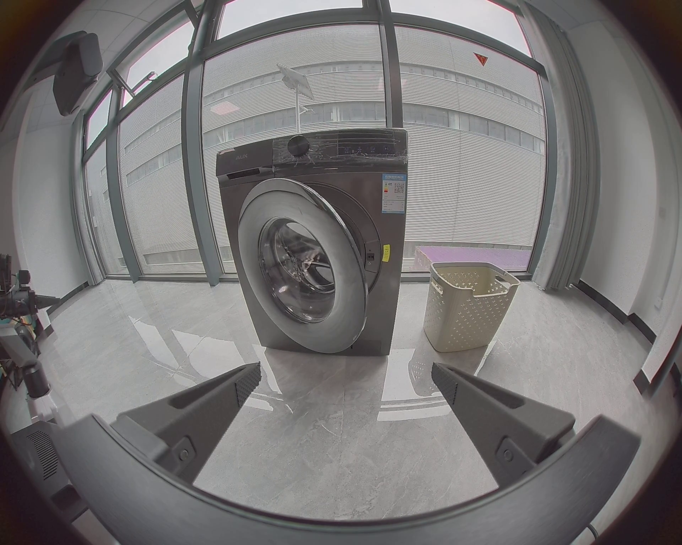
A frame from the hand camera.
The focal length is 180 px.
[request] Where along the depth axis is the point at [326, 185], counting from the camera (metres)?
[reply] Estimated at 0.480 m.
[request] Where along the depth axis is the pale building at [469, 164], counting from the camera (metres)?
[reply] Estimated at 1.006 m.
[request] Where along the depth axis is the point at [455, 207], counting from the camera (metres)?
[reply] Estimated at 1.157 m.
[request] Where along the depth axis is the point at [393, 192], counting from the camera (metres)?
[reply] Estimated at 0.471 m.
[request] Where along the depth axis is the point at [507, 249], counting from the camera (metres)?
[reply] Estimated at 1.256 m.
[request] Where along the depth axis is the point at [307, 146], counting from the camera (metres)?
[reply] Estimated at 0.429 m.
